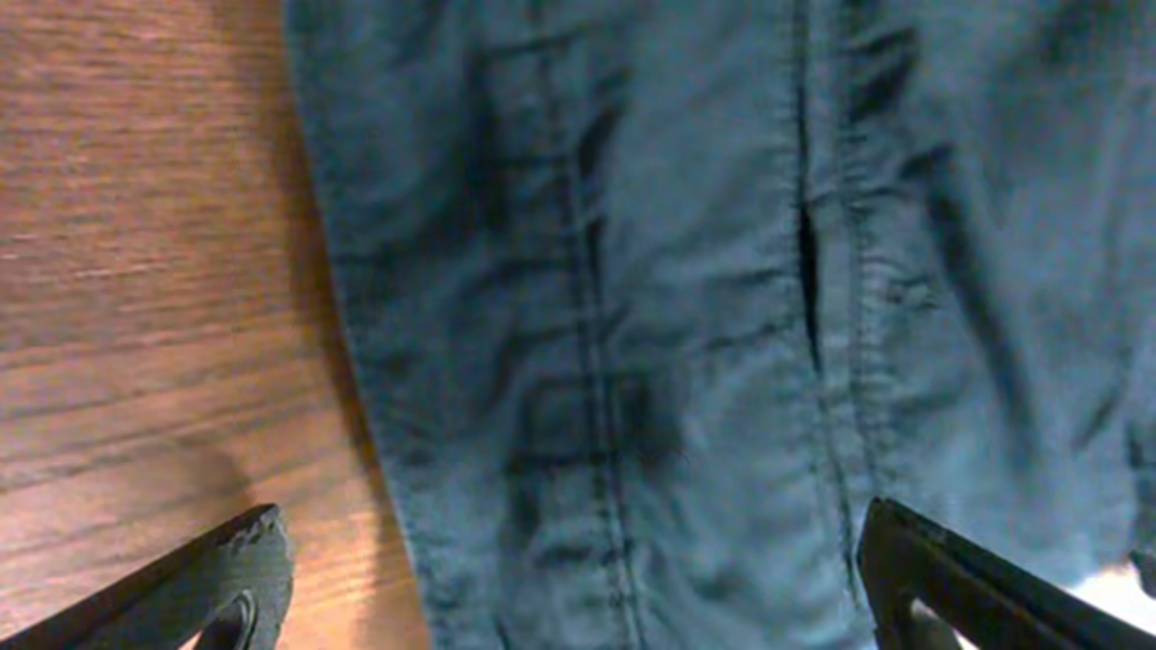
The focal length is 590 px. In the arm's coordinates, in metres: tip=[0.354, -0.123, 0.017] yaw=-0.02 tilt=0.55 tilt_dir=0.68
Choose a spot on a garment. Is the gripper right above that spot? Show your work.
Garment: at (741, 235)
Going straight down, the gripper lands at: (514, 473)
Gap right in the image ≈ 0.058 m
Gap up in the image ≈ 0.051 m
Image right, in the arm's axes = (cos(yaw), sin(yaw)) = (cos(-0.02), sin(-0.02)) = (1.000, -0.020)
Image up, in the arm's axes = (-sin(yaw), cos(yaw)) = (0.020, 1.000)
Move = gap right · image right + gap up · image up = 0.058 · (1.000, -0.020) + 0.051 · (0.020, 1.000) = (0.059, 0.050) m
Target = tip + move = (0.354, -0.123) + (0.059, 0.050) = (0.413, -0.073) m
Length of the move = √(0.059² + 0.050²) = 0.077 m
Lined up (within 0.02 m)? 0.077 ≥ 0.02, so no
